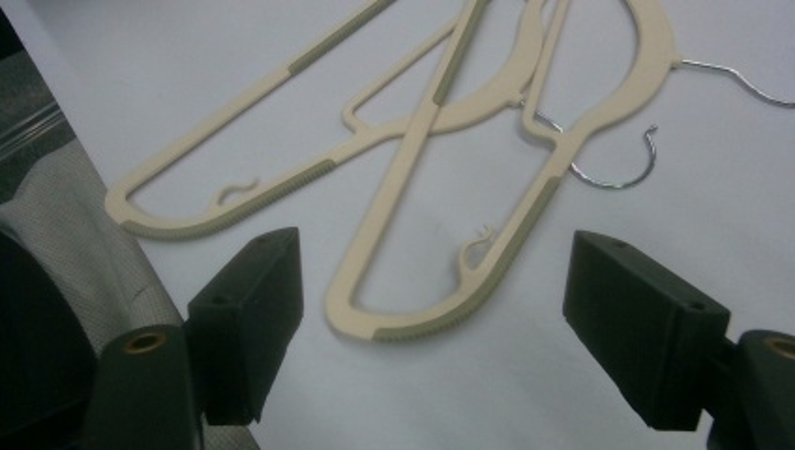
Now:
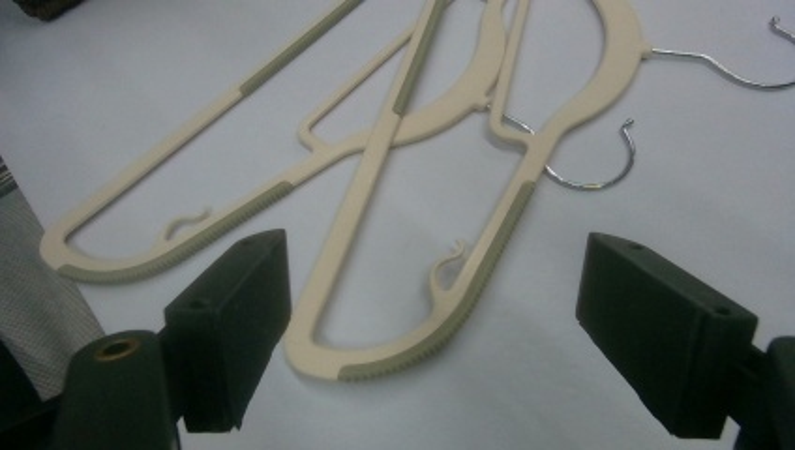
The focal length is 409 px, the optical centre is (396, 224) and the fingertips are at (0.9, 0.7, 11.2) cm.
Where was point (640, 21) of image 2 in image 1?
[674, 32]
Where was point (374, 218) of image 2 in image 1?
[410, 199]
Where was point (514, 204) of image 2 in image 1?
[539, 197]
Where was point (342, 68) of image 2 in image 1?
[385, 56]
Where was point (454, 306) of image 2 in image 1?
[479, 284]
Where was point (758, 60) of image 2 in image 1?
[783, 78]
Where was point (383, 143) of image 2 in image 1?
[421, 130]
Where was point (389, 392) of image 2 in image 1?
[416, 354]
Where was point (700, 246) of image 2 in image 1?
[708, 248]
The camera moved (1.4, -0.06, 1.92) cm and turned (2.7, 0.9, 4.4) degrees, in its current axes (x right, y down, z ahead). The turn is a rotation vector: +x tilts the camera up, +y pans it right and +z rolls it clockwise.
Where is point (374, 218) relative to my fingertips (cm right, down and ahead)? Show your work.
In image 1: (410, 199)
Lens distortion: small
Without the rotation = (410, 199) rotated by (-2.7, -0.9, -4.4) degrees = (402, 218)
Parallax in x = 402 − 374 = 28 px
Pixels from centre = 402 − 396 = 6 px
Depth = (focal length × move right − pixels from centre × move ahead) ÷ parallax = (409 × 1.4 − 6 × 1.92) ÷ 28 = (572.6 − 11.52) ÷ 28 = 561.08 ÷ 28 = 20.0 cm
Right of the camera = (x − centre x) × depth ÷ focal length = (374 − 396) × 20.0 ÷ 409 = -1.1 cm
Down from the camera = (y − centre y) × depth ÷ focal length = (218 − 224) × 20.0 ÷ 409 = -0.3 cm
From the fingertips = (right, down, depth) − fingertips = (-1.1, -0.3, 20.0) − (0.9, 0.7, 11.2) = (-2.0, -1.0, 8.8) cm
Between the fingers? no
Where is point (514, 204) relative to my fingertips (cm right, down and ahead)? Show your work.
In image 1: (539, 197)
Lens distortion: small
Without the rotation = (539, 197) rotated by (-2.7, -0.9, -4.4) degrees = (530, 206)
Parallax in x = 530 − 514 = 16 px
Pixels from centre = 530 − 396 = 134 px
Depth = (focal length × move right − pixels from centre × move ahead) ÷ parallax = (409 × 1.4 − 134 × 1.92) ÷ 16 = (572.6 − 257.28) ÷ 16 = 315.32 ÷ 16 = 19.7 cm
Right of the camera = (x − centre x) × depth ÷ focal length = (514 − 396) × 19.7 ÷ 409 = 5.7 cm
Down from the camera = (y − centre y) × depth ÷ focal length = (204 − 224) × 19.7 ÷ 409 = -1.0 cm
From the fingertips = (right, down, depth) − fingertips = (5.7, -1.0, 19.7) − (0.9, 0.7, 11.2) = (4.8, -1.7, 8.5) cm
Between the fingers? no
